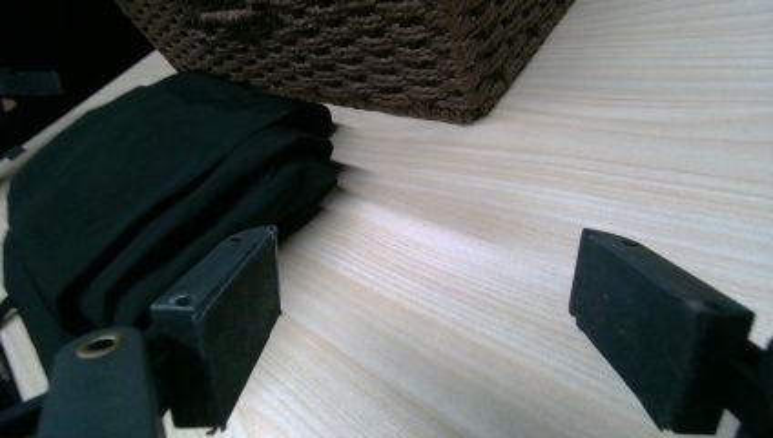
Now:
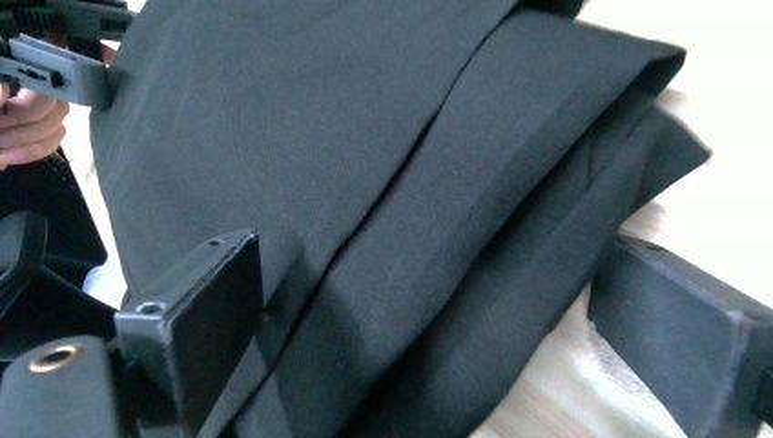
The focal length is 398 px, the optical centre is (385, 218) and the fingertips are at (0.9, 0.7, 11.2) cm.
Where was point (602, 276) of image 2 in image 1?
[291, 218]
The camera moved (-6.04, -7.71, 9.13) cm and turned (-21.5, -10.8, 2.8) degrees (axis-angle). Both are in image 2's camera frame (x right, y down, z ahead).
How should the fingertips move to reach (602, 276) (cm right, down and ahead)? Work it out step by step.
Match in image 1: (291, 218)
Lens distortion: small
Without the rotation = (291, 218) rotated by (21.5, 10.8, -2.8) degrees = (361, 66)
Shift in x = 361 - 602 = -241 px
Pixels from centre = 361 - 385 = -24 px
Depth = (focal length · move right - pixels from centre · move ahead) / shift = (398 · (-6.04) - (-24) · 9.13) / (-241) = (-2403.92 - (-219.12)) / (-241) = -2184.8 / (-241) = 9.1 cm
Right of the camera = (x - centre x) · depth / focal length = (602 - 385) · 9.1 / 398 = 5.0 cm
Down from the camera = (y - centre y) · depth / focal length = (276 - 218) · 9.1 / 398 = 1.3 cm
Offset = (right, down, depth) - fingertips = (5.0, 1.3, 9.1) - (0.9, 0.7, 11.2) = (4.1, 0.6, -2.1) cm
Between the fingers? maybe
